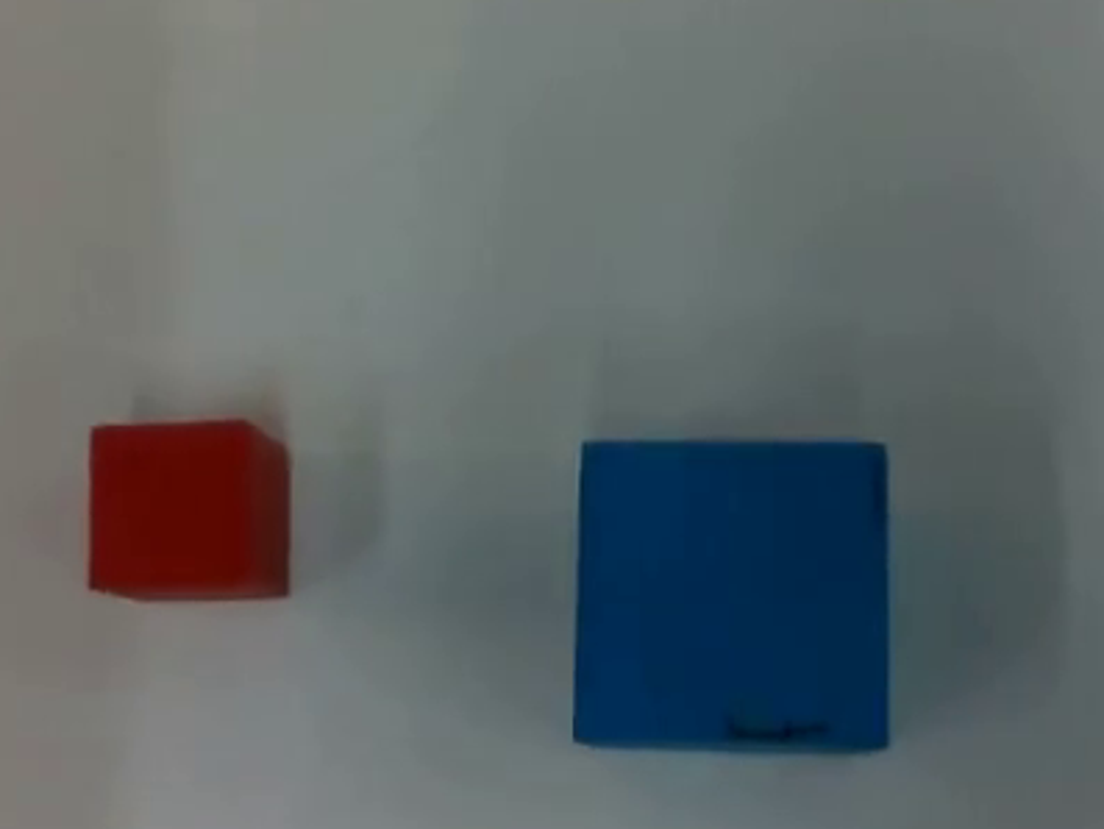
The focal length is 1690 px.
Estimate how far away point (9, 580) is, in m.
0.330
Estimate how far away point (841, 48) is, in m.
0.336
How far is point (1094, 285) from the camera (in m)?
0.324
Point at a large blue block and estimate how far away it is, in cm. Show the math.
Pixel: (732, 596)
Edge pixels: (577, 596), (888, 596)
Size in the image = 888 − 577 = 311 px
Real size ≈ 4.9 cm
Depth = focal length × real size ÷ size in the image = 1690 × 4.9 ÷ 311 = 26.6 cm
